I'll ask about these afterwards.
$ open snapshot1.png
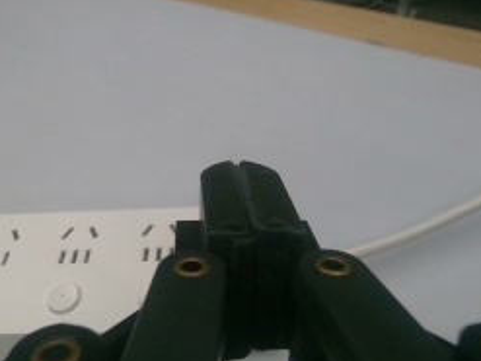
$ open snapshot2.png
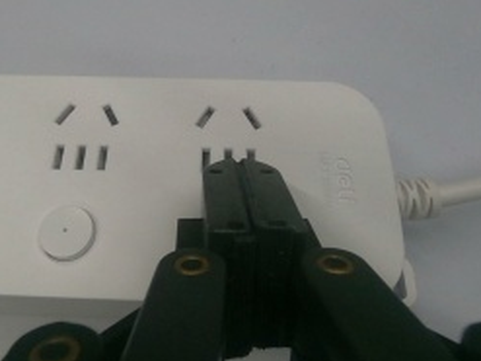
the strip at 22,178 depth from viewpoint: 11.3cm
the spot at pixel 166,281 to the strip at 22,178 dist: 7.0cm
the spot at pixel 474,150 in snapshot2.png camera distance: 16.7cm
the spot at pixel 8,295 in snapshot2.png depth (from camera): 10.0cm
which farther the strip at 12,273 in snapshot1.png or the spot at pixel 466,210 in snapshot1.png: the spot at pixel 466,210 in snapshot1.png
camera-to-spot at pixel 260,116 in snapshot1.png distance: 32.5cm
